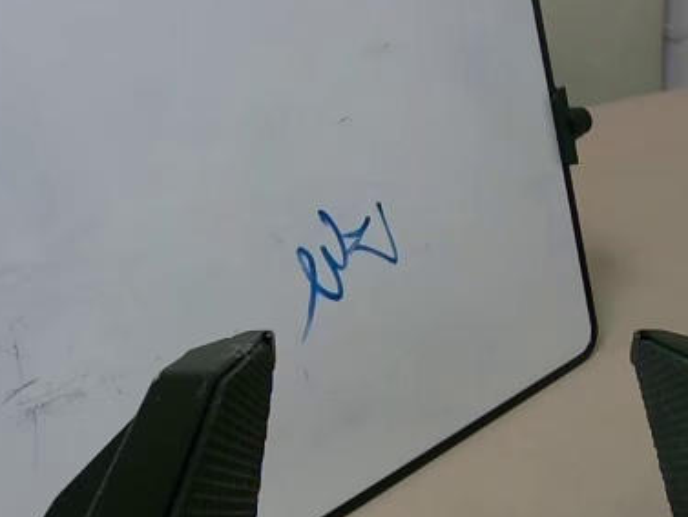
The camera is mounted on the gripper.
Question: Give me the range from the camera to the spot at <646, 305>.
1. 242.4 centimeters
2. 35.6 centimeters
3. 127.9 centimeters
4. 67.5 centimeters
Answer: 2.

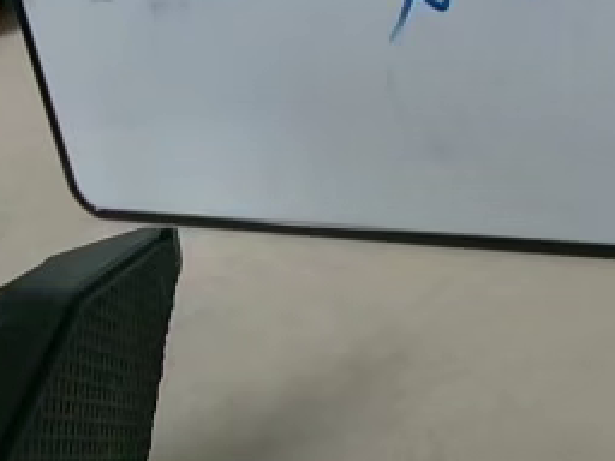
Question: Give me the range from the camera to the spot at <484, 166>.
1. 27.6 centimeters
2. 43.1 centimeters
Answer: 1.

